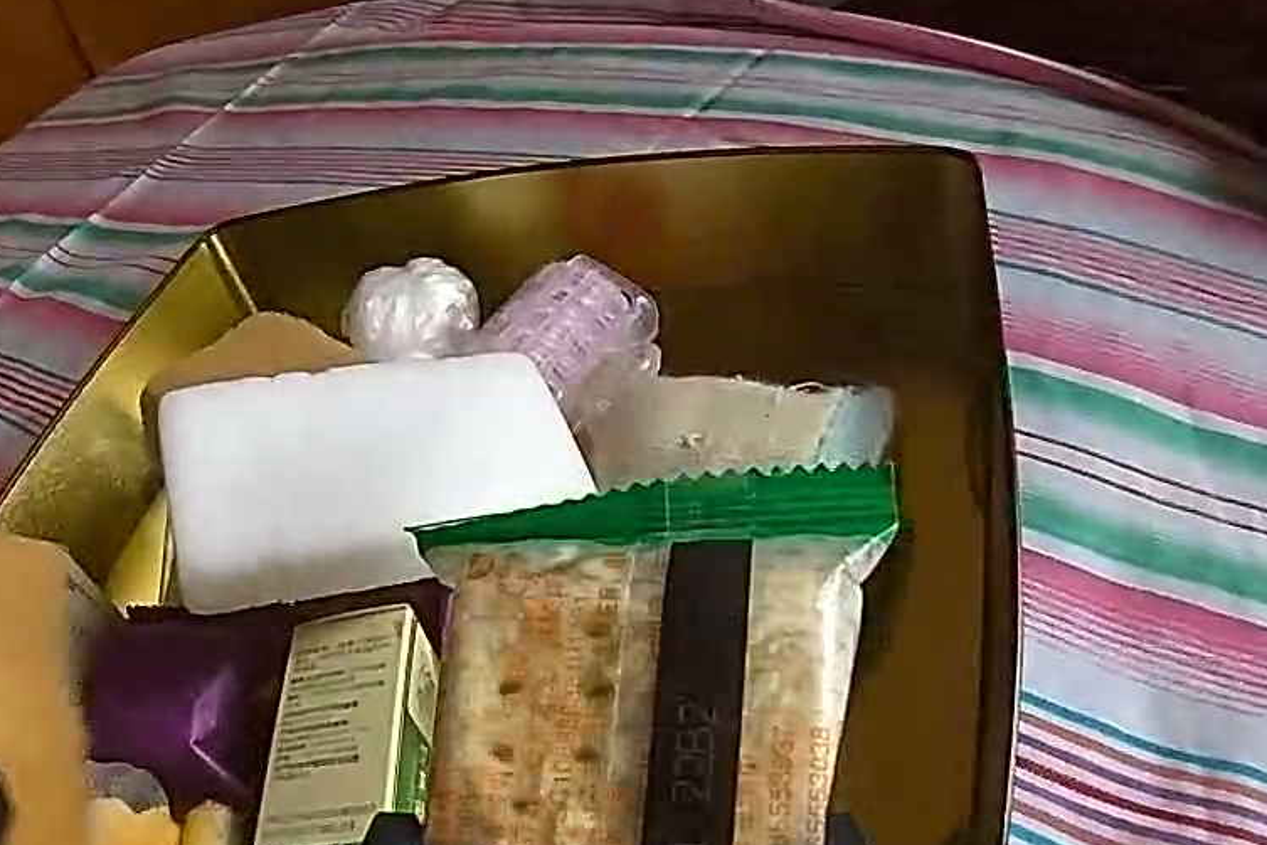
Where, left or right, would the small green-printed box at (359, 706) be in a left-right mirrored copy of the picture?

right

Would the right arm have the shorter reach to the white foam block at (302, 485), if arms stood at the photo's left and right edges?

no

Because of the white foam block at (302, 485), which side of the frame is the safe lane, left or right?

right

